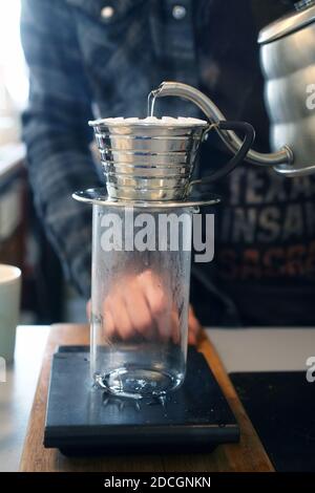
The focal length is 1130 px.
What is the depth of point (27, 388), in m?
0.94
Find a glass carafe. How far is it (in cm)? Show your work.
Pixel: (141, 299)
Edge pixels: (137, 398), (143, 209)
Size in pixels = sqrt((143 - 137)**2 + (398 - 209)**2) = 189 px
Actual size ~ 15.0 cm
Distance = focal length * actual size / size in pixels = 1130 * 15.0 / 189 = 89.7 cm
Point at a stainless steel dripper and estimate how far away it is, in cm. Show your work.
Pixel: (159, 155)
Edge pixels: (102, 162), (251, 143)
Size in pixels = sqrt((251 - 102)**2 + (162 - 143)**2) = 150 px
Actual size ~ 10.4 cm
Distance = focal length * actual size / size in pixels = 1130 * 10.4 / 150 = 78.3 cm
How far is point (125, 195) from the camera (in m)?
0.80
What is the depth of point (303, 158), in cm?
83.1
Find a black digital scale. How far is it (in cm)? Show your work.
Pixel: (130, 415)
Edge pixels: (48, 407), (235, 420)
Size in pixels = sqrt((235 - 48)**2 + (420 - 407)**2) = 187 px
Actual size ~ 13.4 cm
Distance = focal length * actual size / size in pixels = 1130 * 13.4 / 187 = 81.0 cm
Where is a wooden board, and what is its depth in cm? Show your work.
Pixel: (138, 463)
Edge pixels: (30, 414), (261, 446)
Size in pixels = sqrt((261 - 30)**2 + (446 - 414)**2) = 233 px
Actual size ~ 16.6 cm
Distance = focal length * actual size / size in pixels = 1130 * 16.6 / 233 = 80.5 cm
